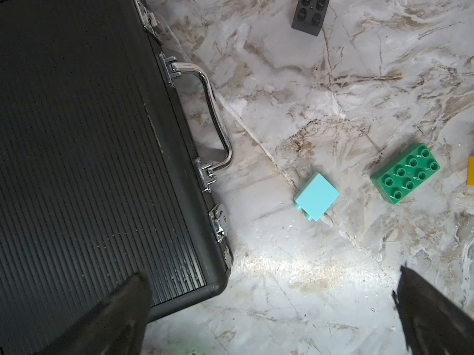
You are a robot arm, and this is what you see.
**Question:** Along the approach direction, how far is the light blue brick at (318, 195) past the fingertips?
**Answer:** Close to 15.1 centimeters.

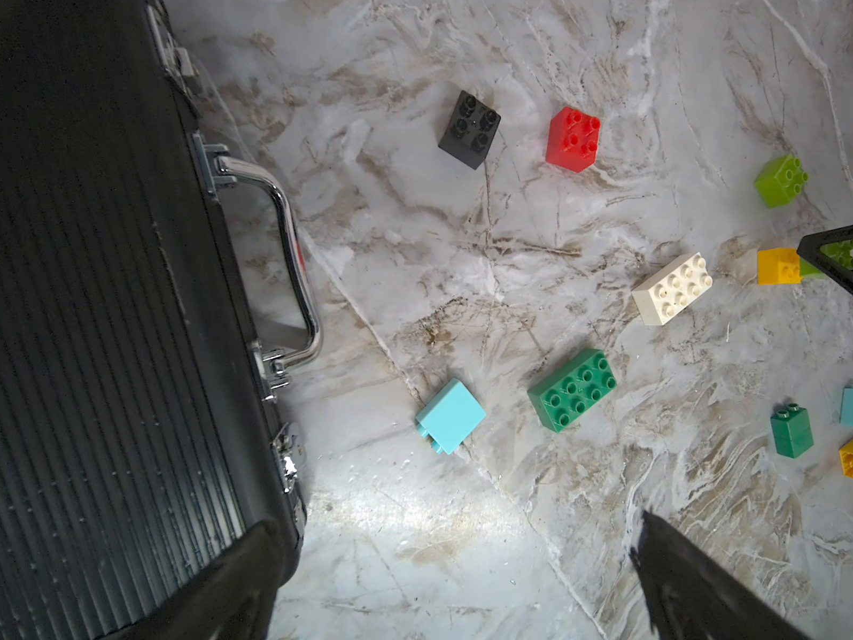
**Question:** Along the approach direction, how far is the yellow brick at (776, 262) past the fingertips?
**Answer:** Close to 27.1 centimeters.

